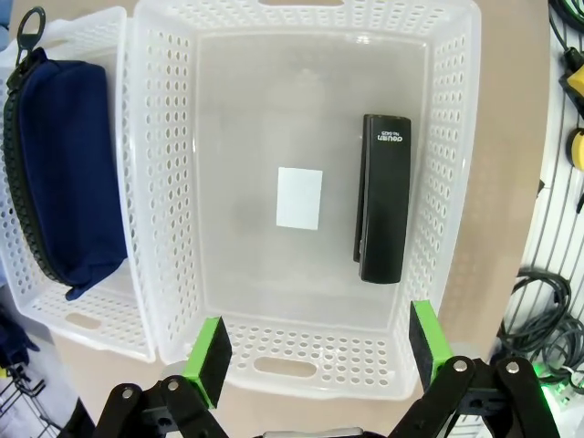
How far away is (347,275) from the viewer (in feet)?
0.945

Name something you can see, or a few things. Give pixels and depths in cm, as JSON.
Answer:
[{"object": "plain white label", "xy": [299, 198], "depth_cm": 27.1}, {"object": "glossy black stapler", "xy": [383, 196], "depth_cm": 21.6}, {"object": "smaller white basket", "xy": [101, 315], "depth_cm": 30.6}, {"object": "larger white lattice plastic basket", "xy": [164, 182], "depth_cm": 23.8}, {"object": "dark navy pouch", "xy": [68, 174], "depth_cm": 23.3}]

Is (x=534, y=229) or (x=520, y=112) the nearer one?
(x=520, y=112)

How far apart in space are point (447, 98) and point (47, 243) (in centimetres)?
31.9

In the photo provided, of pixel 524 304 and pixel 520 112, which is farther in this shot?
pixel 524 304

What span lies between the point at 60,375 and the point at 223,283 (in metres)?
2.429

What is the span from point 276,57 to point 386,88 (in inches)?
3.48

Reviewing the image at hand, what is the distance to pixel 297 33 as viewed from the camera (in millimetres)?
226

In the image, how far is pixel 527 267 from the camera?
0.399m

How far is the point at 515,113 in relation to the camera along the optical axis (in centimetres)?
22.1

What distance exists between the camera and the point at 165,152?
0.765 feet

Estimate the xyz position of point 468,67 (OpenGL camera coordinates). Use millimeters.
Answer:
(100, 90, -156)

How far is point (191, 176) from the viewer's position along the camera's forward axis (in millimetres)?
272

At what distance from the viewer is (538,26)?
7.46 inches

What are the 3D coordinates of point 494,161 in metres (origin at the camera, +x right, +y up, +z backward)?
(0.167, 0.053, -0.238)

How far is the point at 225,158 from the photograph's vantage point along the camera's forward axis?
0.882 ft

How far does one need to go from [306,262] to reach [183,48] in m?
0.205
